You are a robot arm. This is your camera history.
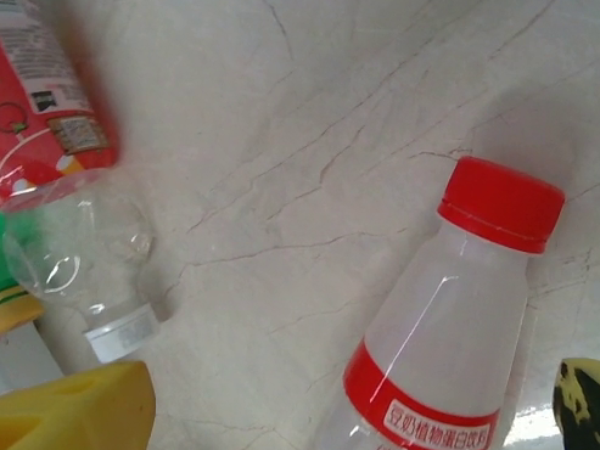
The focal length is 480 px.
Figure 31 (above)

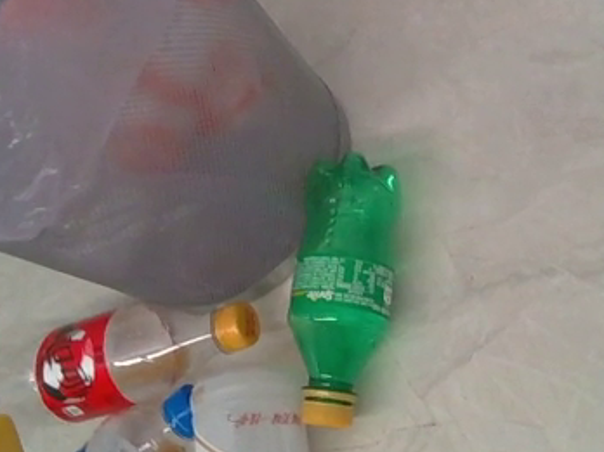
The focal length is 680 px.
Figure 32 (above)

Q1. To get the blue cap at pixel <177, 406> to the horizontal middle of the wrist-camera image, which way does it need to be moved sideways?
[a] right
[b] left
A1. [a] right

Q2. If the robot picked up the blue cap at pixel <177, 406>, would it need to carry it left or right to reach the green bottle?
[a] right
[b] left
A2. [a] right

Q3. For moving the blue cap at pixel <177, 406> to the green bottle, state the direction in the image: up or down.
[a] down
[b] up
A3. [b] up

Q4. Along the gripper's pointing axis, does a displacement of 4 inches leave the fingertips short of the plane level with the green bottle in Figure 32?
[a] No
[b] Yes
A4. [b] Yes

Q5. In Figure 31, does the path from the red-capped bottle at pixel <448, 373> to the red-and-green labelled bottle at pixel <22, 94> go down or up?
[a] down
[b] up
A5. [b] up

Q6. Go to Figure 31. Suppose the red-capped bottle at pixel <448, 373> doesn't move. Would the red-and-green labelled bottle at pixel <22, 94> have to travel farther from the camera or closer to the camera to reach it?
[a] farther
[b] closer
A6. [b] closer

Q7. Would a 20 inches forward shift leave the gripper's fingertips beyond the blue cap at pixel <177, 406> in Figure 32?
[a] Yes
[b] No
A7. [a] Yes

